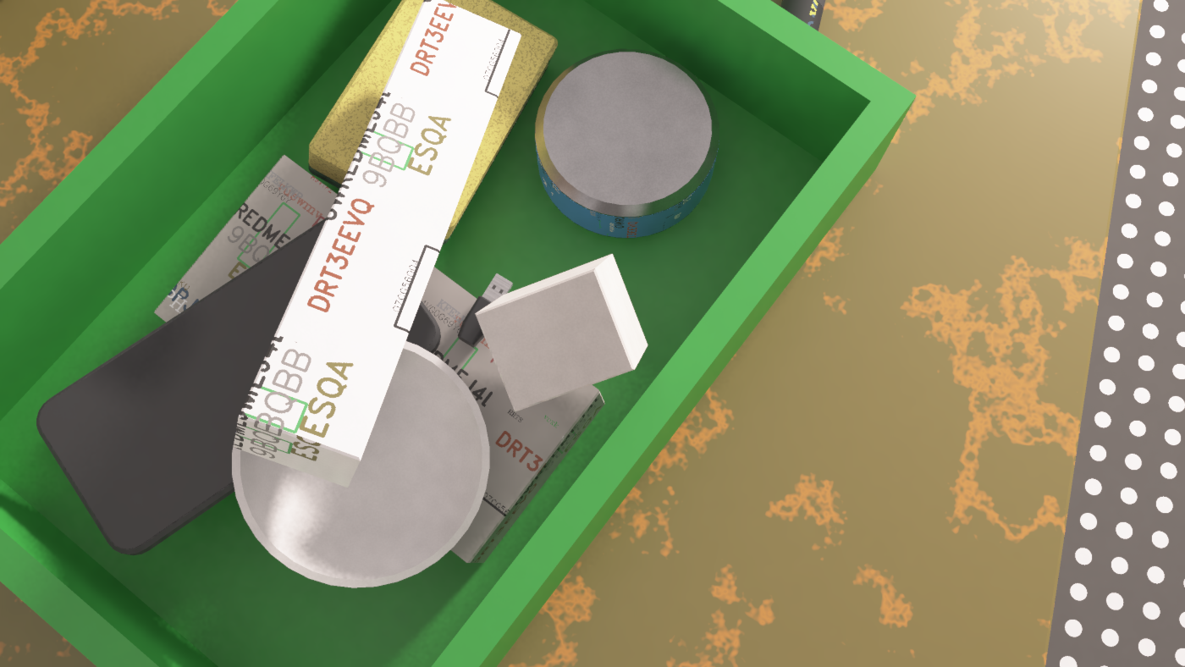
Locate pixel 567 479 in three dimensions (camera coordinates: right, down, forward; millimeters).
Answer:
(-11, 65, 518)

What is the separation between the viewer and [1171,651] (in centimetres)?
127.2

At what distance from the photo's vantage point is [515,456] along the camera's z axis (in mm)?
479

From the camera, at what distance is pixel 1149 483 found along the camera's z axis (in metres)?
1.324

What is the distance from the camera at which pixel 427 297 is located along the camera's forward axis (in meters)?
0.495

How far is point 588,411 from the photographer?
1.607ft

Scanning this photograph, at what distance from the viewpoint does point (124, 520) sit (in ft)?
1.507

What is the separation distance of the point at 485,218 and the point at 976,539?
0.880 ft

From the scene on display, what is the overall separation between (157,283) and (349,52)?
0.485 feet

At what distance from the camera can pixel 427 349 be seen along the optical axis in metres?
0.481

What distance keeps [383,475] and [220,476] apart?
0.064 meters

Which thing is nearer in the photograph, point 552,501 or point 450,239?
point 552,501

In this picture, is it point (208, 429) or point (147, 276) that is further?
point (147, 276)

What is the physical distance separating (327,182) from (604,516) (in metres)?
0.213

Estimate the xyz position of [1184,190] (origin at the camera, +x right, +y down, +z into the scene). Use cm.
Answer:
(72.9, -17.6, 142.6)

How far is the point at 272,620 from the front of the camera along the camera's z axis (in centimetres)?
50.1
